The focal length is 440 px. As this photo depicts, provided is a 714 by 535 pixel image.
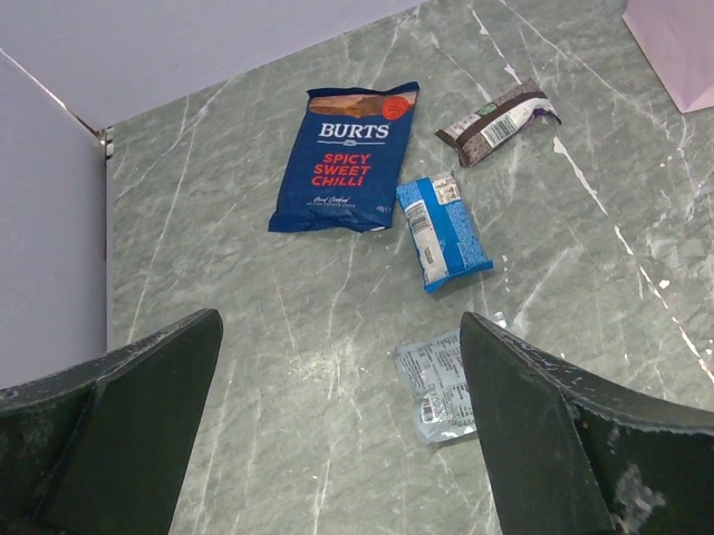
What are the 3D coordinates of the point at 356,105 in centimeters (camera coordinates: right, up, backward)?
(0.1, 18.9, -50.0)

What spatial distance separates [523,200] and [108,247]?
47.2 cm

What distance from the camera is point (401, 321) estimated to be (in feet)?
1.303

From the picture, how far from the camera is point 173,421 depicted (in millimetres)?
116

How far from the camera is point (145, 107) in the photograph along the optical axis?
609 mm

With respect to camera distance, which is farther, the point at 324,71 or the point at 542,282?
the point at 324,71

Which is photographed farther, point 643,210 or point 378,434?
point 643,210

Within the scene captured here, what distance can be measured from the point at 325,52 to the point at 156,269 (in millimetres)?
347

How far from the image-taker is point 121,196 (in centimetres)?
54.2

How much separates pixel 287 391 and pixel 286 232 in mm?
165

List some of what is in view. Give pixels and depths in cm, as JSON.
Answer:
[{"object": "brown bar", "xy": [497, 122], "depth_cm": 43.6}, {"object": "silver-grey packet", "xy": [437, 390], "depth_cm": 34.4}, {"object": "blue-white packet", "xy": [443, 233], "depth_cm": 40.1}]

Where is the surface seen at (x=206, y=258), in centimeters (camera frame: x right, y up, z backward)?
(-16.2, 1.3, -47.4)

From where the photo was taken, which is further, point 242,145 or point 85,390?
point 242,145

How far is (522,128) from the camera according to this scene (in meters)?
0.444

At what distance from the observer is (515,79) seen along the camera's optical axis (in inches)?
19.00

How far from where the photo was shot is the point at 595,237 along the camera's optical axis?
0.389m

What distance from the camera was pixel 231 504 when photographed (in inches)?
14.33

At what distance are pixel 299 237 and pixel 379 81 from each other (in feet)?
0.733
